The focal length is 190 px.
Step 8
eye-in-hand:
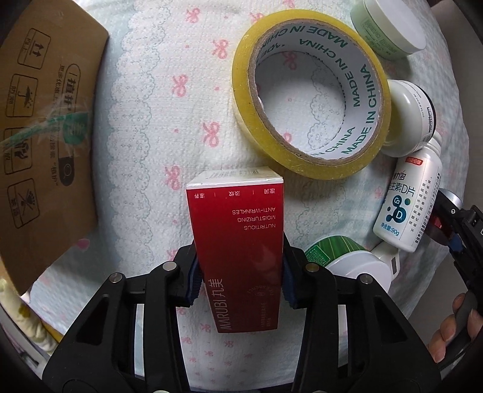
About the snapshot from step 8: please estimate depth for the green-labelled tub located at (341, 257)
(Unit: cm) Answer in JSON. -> {"answer_cm": 10.4}
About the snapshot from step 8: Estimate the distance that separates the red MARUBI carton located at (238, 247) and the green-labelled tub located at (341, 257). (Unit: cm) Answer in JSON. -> {"answer_cm": 7.6}
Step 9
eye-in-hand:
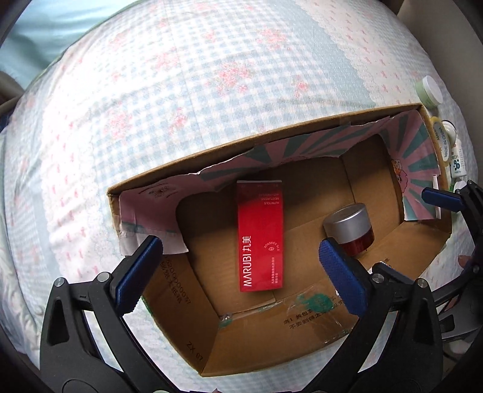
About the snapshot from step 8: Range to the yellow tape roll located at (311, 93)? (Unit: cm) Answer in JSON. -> {"answer_cm": 10.8}
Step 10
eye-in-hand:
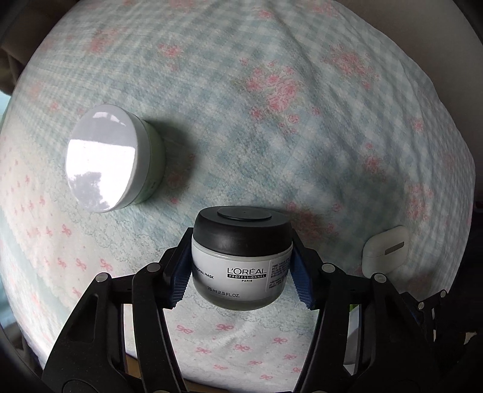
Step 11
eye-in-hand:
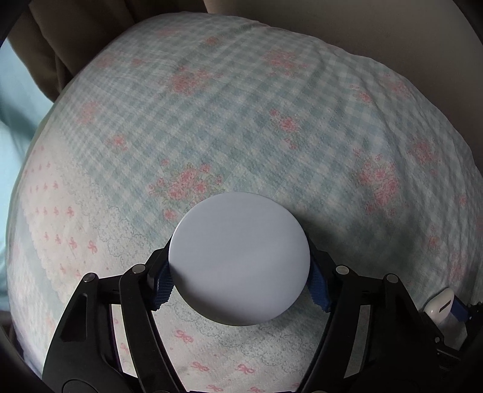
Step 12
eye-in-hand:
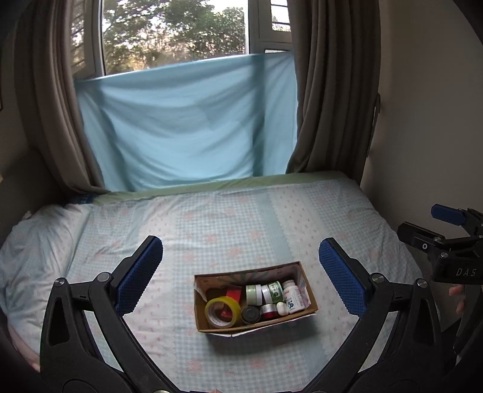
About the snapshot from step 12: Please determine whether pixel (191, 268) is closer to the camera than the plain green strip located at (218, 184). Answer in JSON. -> {"answer": true}
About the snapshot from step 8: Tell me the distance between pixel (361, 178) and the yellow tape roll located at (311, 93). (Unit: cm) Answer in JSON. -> {"answer_cm": 7.6}
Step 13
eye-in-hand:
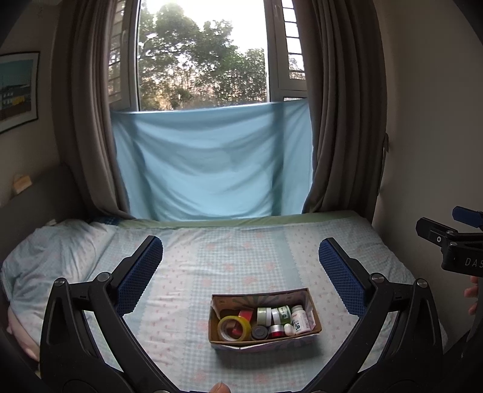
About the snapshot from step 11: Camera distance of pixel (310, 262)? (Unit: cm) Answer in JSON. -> {"answer_cm": 7.7}
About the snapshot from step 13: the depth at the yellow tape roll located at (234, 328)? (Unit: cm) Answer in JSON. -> {"answer_cm": 44.8}
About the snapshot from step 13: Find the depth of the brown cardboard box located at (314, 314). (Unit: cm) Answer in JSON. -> {"answer_cm": 42.6}
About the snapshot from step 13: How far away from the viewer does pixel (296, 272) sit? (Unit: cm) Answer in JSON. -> {"answer_cm": 67.7}
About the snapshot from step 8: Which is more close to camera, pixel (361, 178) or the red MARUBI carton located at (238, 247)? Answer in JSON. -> {"answer": "red MARUBI carton located at (238, 247)"}
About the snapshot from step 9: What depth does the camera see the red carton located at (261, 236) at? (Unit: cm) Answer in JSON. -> {"answer_cm": 15.7}
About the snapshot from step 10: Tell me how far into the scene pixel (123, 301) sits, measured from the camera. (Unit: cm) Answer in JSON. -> {"answer_cm": 5.8}
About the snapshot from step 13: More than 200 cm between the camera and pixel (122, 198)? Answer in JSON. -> {"answer": false}
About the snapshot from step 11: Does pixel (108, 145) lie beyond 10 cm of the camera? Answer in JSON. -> {"answer": true}
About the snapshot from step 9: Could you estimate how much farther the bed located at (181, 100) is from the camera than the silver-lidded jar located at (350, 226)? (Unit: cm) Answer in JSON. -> {"answer_cm": 5.1}
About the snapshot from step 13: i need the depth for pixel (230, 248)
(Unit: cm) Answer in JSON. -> {"answer_cm": 83.0}
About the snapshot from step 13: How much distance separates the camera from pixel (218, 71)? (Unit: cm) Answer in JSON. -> {"answer_cm": 95.1}
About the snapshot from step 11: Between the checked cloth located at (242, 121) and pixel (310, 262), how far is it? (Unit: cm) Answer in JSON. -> {"answer_cm": 11.9}
